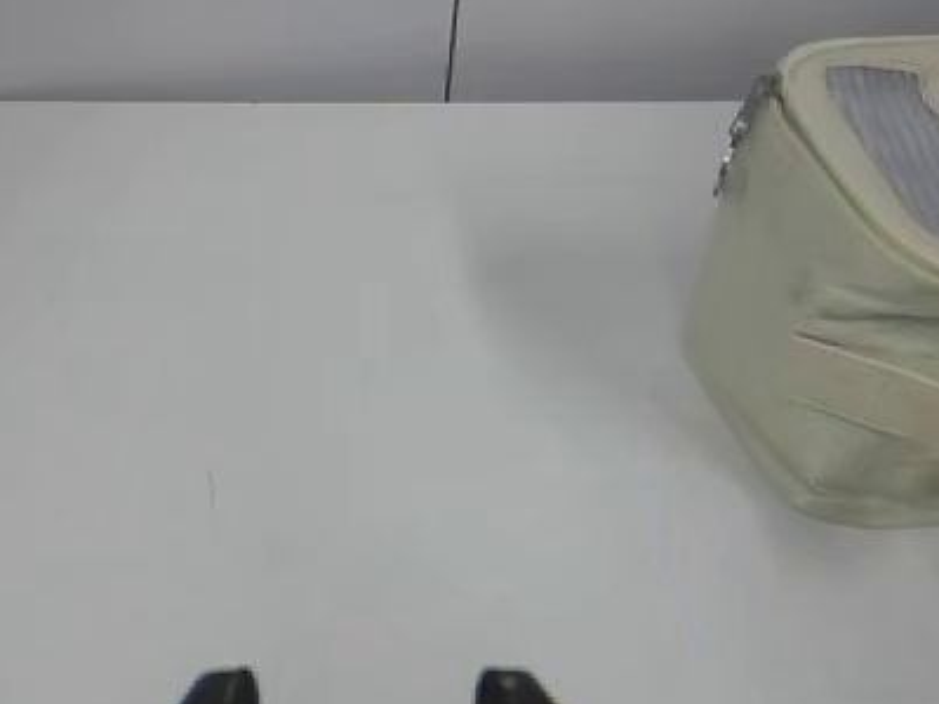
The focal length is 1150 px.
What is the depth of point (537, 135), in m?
0.556
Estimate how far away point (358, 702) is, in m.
0.333
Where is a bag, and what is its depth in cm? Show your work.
Pixel: (902, 354)
Opposite edges: (887, 38), (887, 526)
Apparent size = 526 - 38 = 488 px
True size ≈ 15.4 cm
Distance = focal length * true size / apparent size = 1150 * 15.4 / 488 = 36.3 cm
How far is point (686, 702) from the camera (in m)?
0.337
